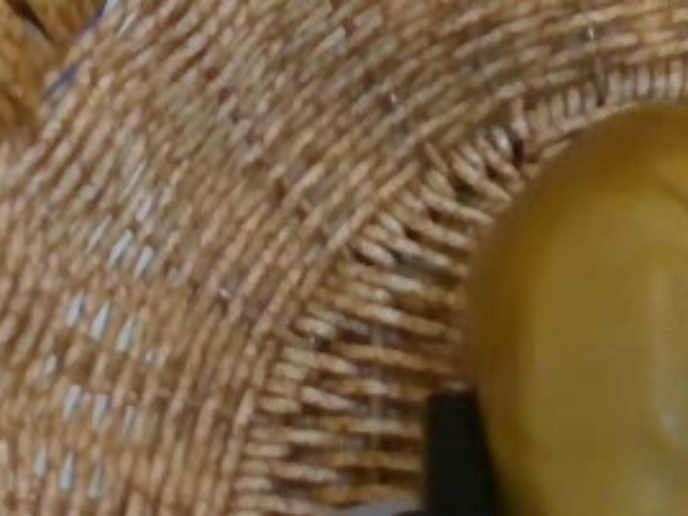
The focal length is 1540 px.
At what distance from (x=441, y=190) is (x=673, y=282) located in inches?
3.47

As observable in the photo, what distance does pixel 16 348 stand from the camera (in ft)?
0.712

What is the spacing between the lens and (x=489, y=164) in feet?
0.814

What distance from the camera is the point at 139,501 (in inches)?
9.02

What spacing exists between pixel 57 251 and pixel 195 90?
0.031 meters

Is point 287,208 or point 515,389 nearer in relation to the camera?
point 515,389

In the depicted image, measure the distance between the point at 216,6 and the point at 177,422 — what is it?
0.205 feet

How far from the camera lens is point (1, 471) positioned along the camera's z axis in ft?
0.708

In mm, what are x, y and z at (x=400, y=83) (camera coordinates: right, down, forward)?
(9, -28, 244)

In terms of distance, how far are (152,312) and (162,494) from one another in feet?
0.088

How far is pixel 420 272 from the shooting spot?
0.246 m

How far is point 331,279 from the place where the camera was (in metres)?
0.245

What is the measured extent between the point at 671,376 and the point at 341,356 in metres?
0.090

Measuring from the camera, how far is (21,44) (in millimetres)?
200

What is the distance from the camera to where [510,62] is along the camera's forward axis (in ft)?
0.809

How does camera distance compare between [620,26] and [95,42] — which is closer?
[95,42]

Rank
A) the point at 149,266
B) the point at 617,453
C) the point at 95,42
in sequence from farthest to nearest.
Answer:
1. the point at 149,266
2. the point at 95,42
3. the point at 617,453

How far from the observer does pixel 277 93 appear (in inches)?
9.34

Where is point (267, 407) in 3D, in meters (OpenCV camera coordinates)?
(-0.012, 0.023, 0.239)

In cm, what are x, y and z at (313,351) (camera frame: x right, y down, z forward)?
(-0.5, 1.5, 24.2)

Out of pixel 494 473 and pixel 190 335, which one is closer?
pixel 494 473

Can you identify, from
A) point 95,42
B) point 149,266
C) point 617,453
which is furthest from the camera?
point 149,266

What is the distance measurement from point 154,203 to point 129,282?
0.012 meters
